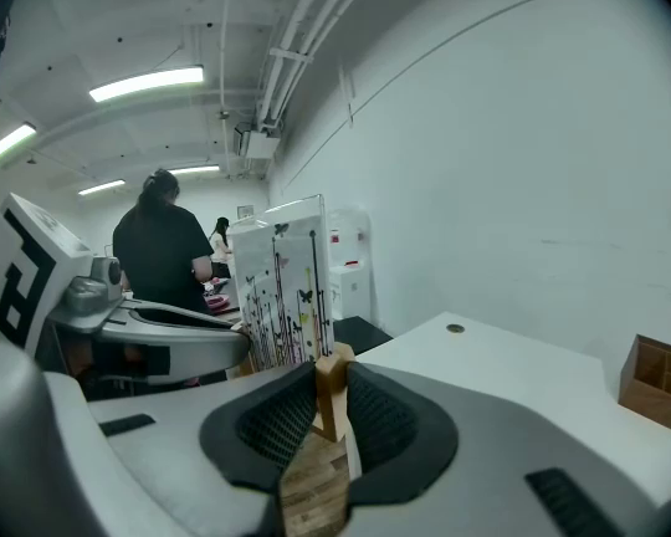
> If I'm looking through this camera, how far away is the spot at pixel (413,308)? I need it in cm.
118.7
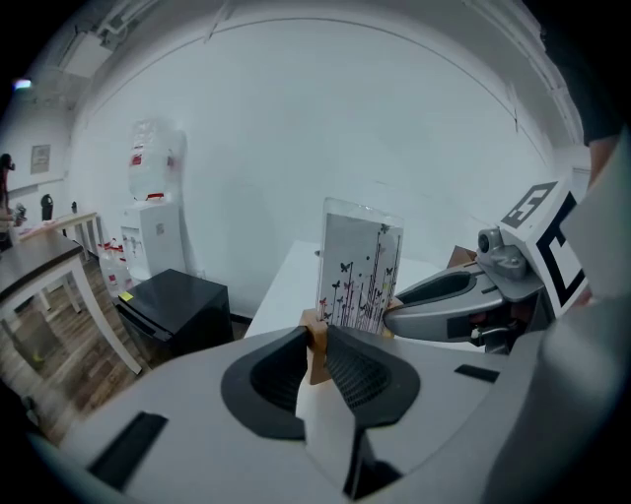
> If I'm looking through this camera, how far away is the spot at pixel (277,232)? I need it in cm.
77.6
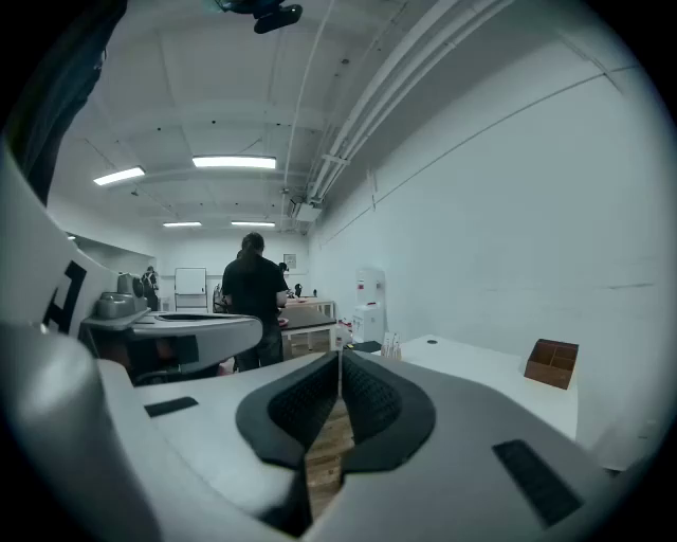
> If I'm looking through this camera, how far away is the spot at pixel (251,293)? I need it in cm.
110.3
